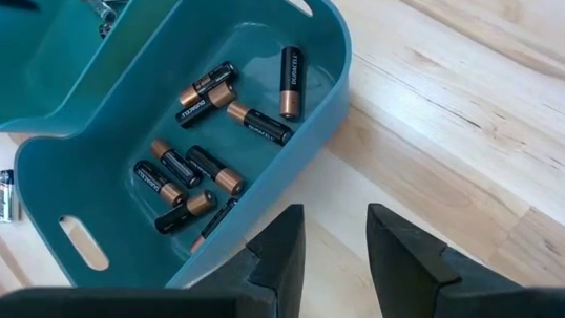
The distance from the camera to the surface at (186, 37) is 25 cm.
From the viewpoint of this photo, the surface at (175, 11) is 23 cm away.
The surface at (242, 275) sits 6 cm from the camera.
